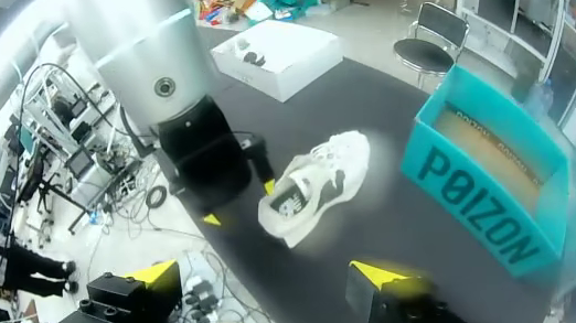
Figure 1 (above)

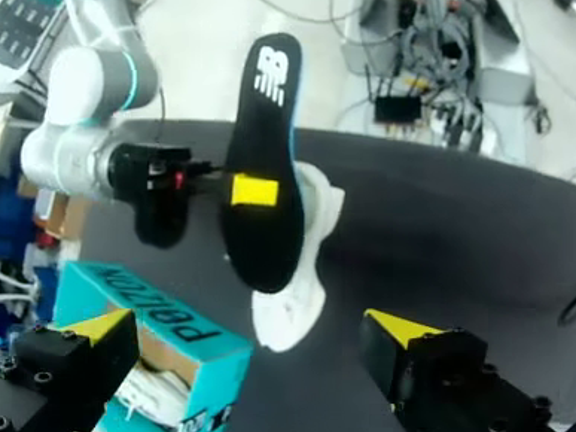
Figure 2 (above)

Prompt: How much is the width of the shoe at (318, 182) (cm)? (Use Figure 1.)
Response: Approximately 12.1 centimeters.

